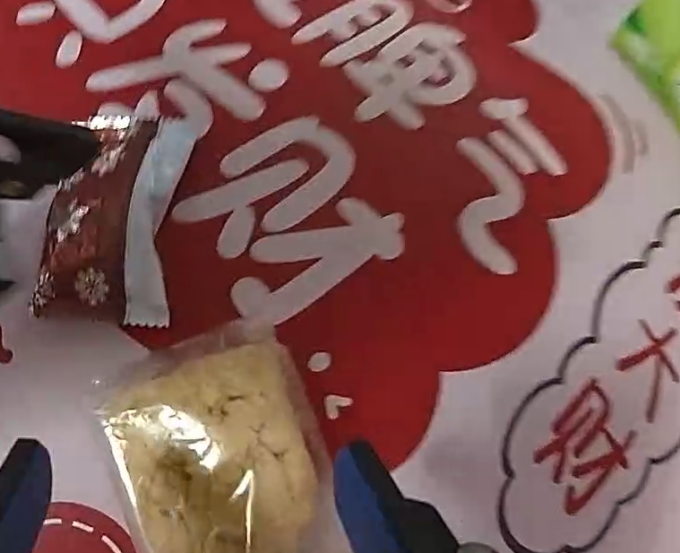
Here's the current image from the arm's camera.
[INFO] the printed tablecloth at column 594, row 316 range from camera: 9.0 in
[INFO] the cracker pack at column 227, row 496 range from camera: 5.7 in
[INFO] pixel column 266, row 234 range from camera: 8.0 in
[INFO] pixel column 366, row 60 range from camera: 9.5 in
